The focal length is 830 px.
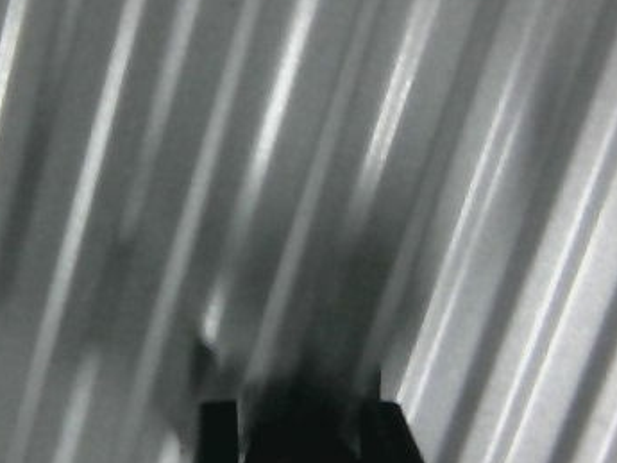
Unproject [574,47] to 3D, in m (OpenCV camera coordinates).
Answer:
(0.046, -0.032, 0.147)

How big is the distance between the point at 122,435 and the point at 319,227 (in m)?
0.056

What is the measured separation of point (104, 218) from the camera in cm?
15.2

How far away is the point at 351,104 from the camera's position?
0.487 ft

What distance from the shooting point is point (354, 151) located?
0.151m

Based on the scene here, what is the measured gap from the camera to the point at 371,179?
15.2cm

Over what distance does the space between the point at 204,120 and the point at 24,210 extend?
3.8 cm

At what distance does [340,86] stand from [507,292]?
0.049m

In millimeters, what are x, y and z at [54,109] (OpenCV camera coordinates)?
(-46, -22, 147)

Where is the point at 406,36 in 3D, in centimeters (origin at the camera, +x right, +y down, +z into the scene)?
(1.7, -3.4, 14.6)

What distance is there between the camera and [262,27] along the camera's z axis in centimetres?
14.5

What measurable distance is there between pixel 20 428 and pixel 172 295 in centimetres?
4.1

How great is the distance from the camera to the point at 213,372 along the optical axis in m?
0.160

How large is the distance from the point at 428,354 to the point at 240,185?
1.87 inches

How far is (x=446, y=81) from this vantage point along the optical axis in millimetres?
148

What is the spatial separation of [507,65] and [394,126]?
0.073 ft

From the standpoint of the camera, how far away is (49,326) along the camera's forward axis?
157 mm

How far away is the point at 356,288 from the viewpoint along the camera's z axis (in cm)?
15.7
